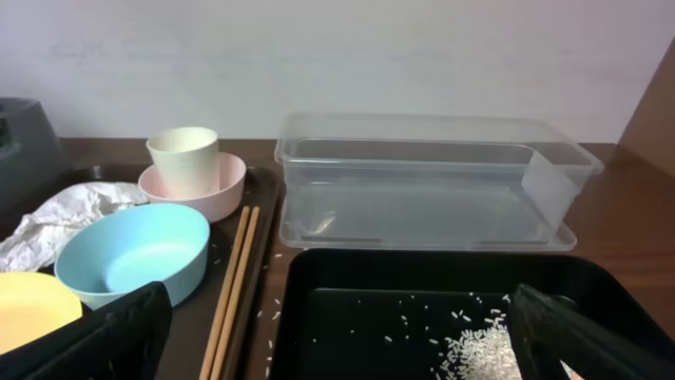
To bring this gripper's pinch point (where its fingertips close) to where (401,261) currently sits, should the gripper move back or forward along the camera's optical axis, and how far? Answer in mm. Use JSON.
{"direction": "forward", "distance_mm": 209}

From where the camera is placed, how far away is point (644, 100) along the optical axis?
23.41 inches

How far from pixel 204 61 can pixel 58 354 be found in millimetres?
569

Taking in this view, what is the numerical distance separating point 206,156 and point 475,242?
30.9cm

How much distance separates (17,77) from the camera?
560 millimetres

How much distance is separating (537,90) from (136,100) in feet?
2.268

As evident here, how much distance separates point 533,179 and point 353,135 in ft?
0.765

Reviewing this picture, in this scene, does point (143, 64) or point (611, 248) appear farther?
point (143, 64)

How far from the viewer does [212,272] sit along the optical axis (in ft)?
1.072

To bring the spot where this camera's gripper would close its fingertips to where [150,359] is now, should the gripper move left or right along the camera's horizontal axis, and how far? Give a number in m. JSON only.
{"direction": "left", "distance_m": 0.047}

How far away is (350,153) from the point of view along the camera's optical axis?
0.452 m

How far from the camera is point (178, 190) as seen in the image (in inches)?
15.08

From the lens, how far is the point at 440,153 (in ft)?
1.498

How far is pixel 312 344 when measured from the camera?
0.875ft

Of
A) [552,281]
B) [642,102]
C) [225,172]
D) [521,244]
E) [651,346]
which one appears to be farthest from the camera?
[642,102]

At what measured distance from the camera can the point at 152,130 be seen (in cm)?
61.1

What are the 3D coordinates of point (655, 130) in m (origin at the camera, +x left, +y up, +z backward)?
(-0.542, 0.098, -0.572)

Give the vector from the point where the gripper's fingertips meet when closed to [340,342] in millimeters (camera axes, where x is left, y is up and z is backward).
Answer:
(-5, -87, -175)

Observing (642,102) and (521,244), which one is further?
(642,102)

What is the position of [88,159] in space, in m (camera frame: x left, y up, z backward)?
(0.385, 0.044, -0.531)

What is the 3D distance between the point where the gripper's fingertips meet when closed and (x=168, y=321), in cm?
4.7

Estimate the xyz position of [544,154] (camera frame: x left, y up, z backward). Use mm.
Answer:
(-254, 41, -410)

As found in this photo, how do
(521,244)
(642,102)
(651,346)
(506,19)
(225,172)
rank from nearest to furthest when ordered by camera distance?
(651,346) → (521,244) → (225,172) → (506,19) → (642,102)

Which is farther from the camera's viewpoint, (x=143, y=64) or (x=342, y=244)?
(x=143, y=64)

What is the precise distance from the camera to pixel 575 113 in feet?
2.004

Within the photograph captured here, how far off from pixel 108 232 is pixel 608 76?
2.508ft

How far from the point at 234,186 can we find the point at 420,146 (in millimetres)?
240
